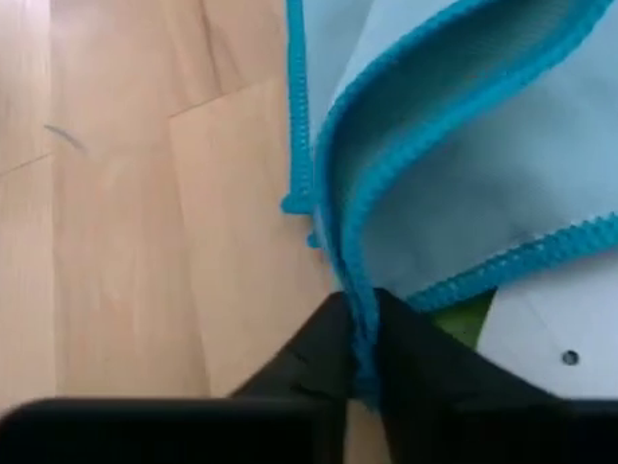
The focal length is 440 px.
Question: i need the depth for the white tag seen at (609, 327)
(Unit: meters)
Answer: 0.090 m

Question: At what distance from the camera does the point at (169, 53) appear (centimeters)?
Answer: 15.7 cm

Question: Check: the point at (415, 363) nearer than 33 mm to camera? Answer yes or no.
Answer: No

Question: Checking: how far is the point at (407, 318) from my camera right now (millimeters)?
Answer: 87 mm

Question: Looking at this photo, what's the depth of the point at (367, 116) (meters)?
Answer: 0.102 m

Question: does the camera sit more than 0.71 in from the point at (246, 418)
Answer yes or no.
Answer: Yes

